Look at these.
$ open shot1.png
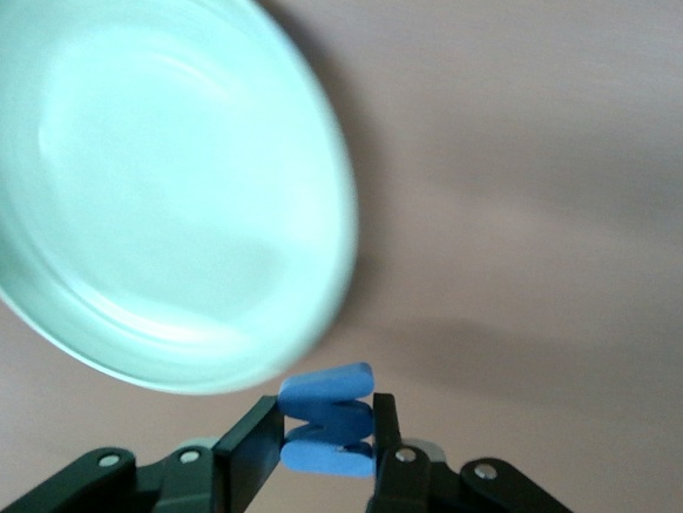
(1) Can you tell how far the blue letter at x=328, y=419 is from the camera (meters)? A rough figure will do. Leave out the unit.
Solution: 0.14
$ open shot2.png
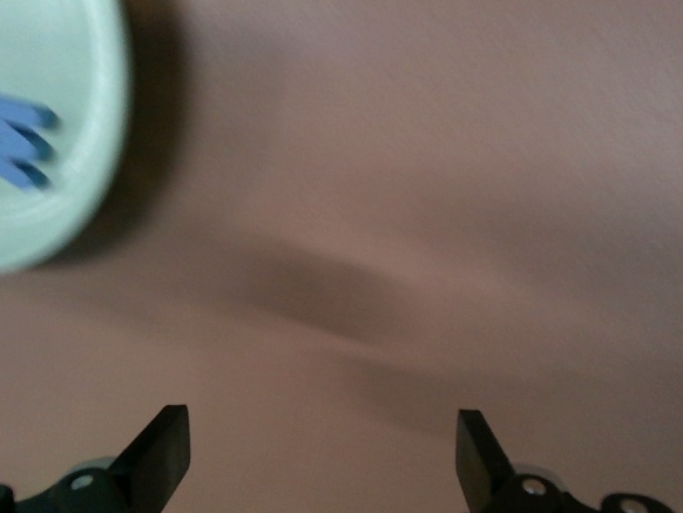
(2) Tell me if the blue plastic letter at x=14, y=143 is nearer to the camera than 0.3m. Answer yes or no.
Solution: Yes.
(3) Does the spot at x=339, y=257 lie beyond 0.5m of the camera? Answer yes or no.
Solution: No.
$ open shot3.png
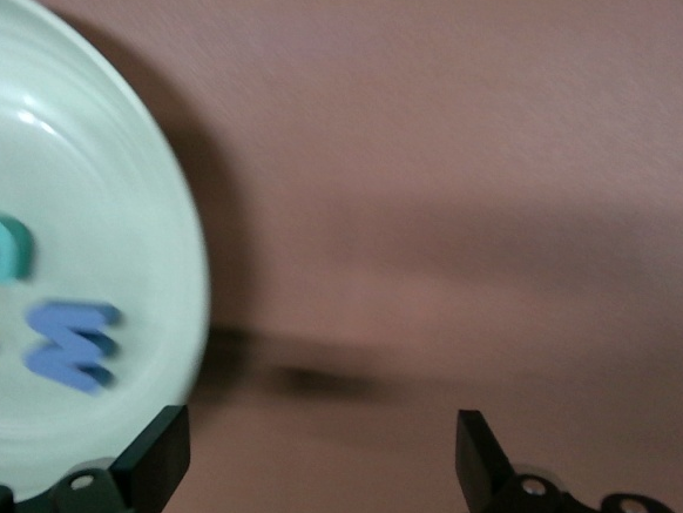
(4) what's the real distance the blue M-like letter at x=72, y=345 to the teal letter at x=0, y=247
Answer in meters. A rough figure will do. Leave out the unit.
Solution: 0.05
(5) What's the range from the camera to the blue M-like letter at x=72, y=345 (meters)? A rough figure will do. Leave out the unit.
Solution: 0.18
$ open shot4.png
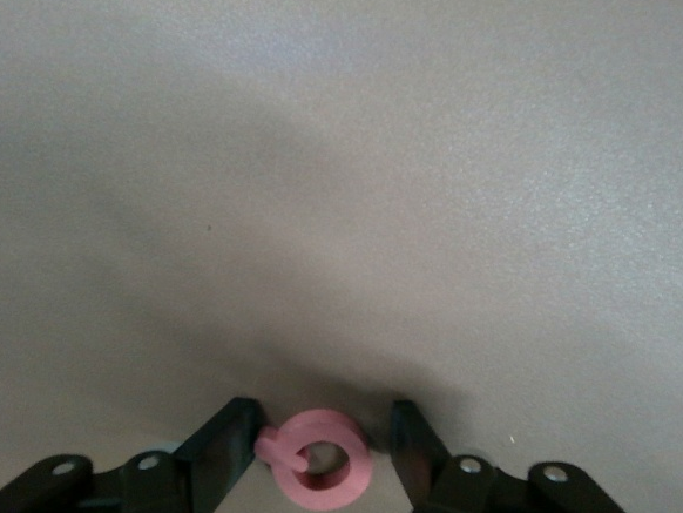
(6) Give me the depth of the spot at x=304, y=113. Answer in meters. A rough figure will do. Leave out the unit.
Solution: 0.13
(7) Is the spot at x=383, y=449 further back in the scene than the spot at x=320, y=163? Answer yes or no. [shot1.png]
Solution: No.
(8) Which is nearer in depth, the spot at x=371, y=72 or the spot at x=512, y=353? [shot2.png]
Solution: spot at x=371, y=72
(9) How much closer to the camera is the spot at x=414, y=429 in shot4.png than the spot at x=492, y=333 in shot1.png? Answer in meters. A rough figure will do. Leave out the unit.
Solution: 0.08
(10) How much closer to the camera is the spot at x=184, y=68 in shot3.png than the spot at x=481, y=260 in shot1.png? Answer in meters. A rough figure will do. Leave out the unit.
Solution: 0.03
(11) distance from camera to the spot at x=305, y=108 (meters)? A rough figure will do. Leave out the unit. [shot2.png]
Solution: 0.19
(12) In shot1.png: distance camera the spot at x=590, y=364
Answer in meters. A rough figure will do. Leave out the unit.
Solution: 0.20
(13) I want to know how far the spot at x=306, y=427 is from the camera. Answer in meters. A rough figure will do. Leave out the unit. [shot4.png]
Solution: 0.14
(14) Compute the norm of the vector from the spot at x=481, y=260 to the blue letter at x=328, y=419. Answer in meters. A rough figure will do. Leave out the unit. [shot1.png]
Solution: 0.10
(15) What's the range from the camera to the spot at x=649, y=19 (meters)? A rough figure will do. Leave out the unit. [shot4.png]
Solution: 0.12
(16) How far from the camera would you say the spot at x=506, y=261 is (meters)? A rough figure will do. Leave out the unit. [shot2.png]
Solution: 0.20
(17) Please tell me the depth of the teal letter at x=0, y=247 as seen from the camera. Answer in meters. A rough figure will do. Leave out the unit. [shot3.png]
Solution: 0.18
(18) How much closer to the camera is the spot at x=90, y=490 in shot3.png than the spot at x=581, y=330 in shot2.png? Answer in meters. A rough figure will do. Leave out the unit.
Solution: 0.10
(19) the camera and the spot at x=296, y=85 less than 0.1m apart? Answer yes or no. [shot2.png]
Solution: No.
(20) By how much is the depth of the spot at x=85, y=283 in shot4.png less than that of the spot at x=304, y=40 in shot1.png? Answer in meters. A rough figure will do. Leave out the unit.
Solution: 0.04
